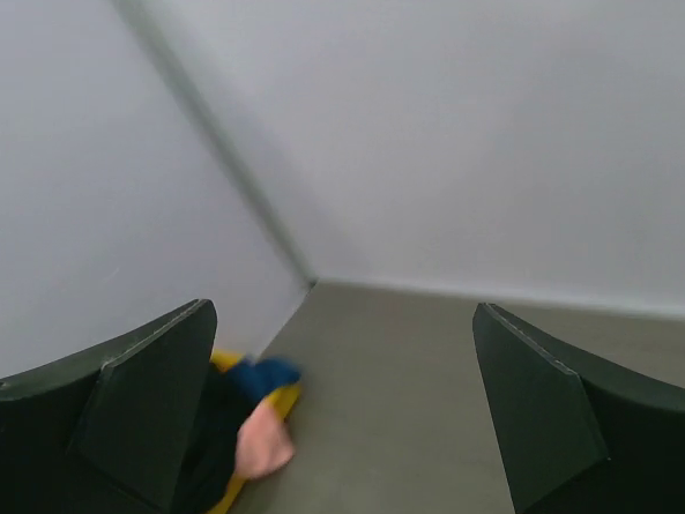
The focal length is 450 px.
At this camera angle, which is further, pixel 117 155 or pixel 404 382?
pixel 117 155

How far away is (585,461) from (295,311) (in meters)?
0.966

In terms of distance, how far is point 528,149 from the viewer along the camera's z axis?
0.509 metres

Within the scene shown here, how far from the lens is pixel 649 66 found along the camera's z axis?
0.398 meters

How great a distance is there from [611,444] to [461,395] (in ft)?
1.929

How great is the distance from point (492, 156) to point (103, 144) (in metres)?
0.618

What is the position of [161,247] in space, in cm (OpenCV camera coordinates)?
(-33.2, -1.7, 83.1)

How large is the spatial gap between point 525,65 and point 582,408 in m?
0.453

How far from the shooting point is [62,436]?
0.241 ft

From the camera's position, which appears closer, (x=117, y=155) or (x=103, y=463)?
(x=103, y=463)

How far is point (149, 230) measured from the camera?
816 millimetres

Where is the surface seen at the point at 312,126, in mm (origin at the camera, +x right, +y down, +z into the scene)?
(-44, -191, 665)

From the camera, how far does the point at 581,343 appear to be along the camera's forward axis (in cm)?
60.2

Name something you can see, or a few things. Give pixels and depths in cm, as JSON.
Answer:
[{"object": "pink tee", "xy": [263, 439], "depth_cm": 66.0}]

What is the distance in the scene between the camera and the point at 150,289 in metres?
0.820

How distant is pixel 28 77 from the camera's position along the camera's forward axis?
67.2 cm

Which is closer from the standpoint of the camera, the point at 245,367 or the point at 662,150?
the point at 662,150

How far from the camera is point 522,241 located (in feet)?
1.978
